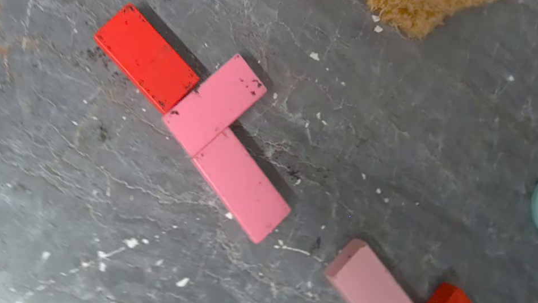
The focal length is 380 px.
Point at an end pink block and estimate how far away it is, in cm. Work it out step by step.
Location: (243, 187)
Endpoints: (209, 143), (275, 228)
Apparent size = sqrt((275 - 209)**2 + (228 - 143)**2) = 108 px
Actual size ~ 6.0 cm
Depth = focal length * actual size / apparent size = 380 * 6.0 / 108 = 21.1 cm
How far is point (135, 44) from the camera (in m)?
0.23
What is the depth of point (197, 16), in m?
0.25
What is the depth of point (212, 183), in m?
0.23
